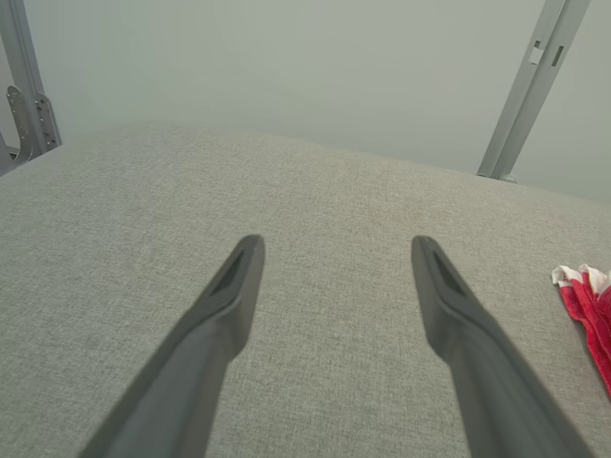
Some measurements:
Operator: nearer the camera? the surface at x=187, y=119 or the surface at x=139, y=282
Robot: the surface at x=139, y=282
Operator: Kindly provide the distance between the surface at x=101, y=282 and the surface at x=516, y=103.
Robot: around 73.2 centimetres
Operator: Estimate how far the surface at x=187, y=119 lies from the surface at x=18, y=177 in the physical scene.
Robot: around 49.8 centimetres
